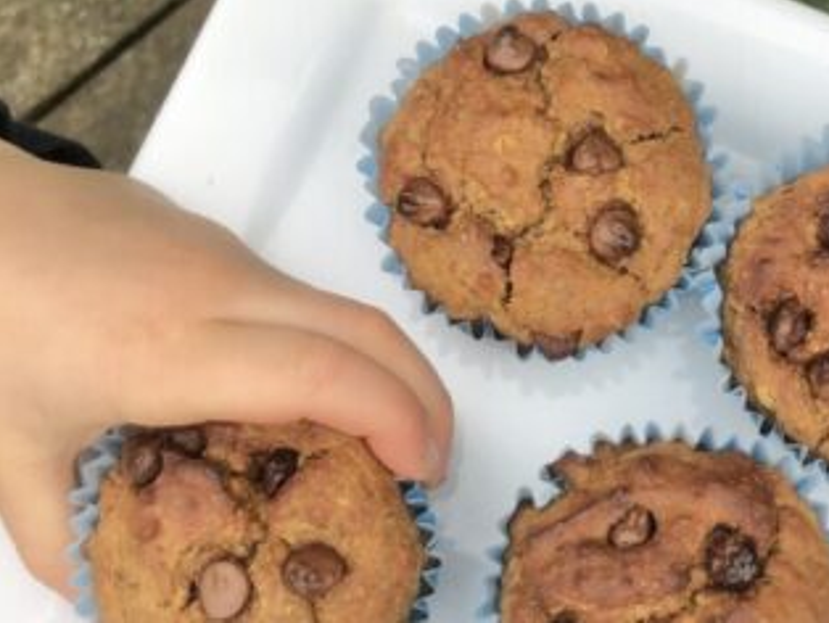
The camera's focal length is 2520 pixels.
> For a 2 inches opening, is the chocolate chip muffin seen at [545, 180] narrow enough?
No
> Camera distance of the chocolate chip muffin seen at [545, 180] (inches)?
20.3 inches
